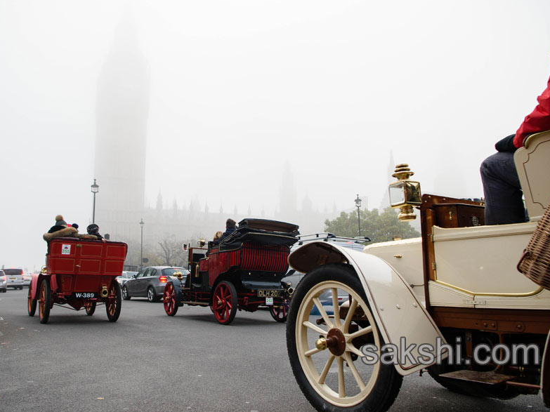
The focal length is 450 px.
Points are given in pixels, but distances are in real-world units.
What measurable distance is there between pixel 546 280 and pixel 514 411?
1915mm

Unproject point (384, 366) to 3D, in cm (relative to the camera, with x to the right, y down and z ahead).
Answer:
(60, 89, 253)

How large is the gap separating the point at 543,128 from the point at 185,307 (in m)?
13.9

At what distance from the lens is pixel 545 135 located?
2.17 metres

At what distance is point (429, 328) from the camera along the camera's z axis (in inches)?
104

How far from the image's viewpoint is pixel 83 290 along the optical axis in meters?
8.97

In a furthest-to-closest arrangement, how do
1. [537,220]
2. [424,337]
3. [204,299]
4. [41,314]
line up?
[204,299], [41,314], [424,337], [537,220]

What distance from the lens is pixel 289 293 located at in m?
9.66

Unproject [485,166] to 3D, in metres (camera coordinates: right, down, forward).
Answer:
(1.17, -0.22, 2.56)

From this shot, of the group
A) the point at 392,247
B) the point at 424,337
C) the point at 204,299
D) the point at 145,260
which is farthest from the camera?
the point at 145,260

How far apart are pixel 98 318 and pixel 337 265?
890cm

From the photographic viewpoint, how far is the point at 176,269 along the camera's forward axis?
17823 millimetres

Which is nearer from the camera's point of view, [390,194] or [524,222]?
[524,222]

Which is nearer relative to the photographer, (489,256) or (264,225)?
(489,256)

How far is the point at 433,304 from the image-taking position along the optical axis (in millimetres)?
2692

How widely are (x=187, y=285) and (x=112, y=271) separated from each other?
2.24m

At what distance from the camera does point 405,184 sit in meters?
2.70

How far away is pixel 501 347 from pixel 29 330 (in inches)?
303

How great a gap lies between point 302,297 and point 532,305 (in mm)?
1422

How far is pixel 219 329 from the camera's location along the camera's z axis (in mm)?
8464

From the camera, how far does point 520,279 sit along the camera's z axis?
90.2 inches

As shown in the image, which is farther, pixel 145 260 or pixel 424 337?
pixel 145 260

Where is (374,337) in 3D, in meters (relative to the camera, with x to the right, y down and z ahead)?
(0.60, 0.80, 2.78)
